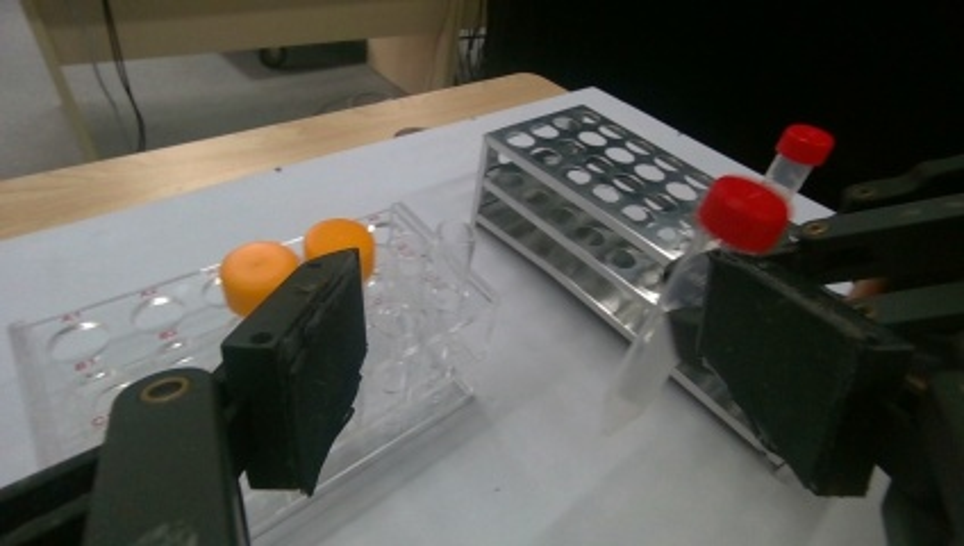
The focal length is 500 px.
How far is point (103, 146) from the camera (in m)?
1.491
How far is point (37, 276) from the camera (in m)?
0.271
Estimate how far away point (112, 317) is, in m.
0.175
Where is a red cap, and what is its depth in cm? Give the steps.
Location: (744, 210)
Endpoints: (707, 196), (780, 233)
Span in pixels = sqrt((780 - 707)^2 + (233 - 196)^2) = 82 px
Physical span ≈ 2.0 cm
Distance from the camera = focal length * physical span / span in pixels = 500 * 2.0 / 82 = 12.2 cm
